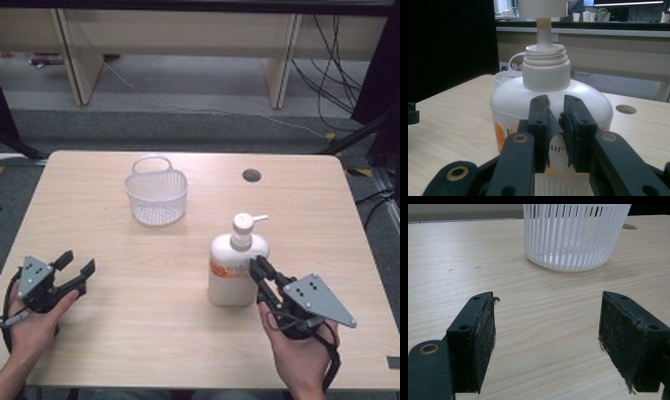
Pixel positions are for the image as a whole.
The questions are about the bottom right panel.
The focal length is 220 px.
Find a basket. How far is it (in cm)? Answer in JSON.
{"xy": [576, 226], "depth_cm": 24.9}
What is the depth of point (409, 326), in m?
0.180
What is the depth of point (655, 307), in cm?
24.2
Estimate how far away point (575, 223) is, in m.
0.247
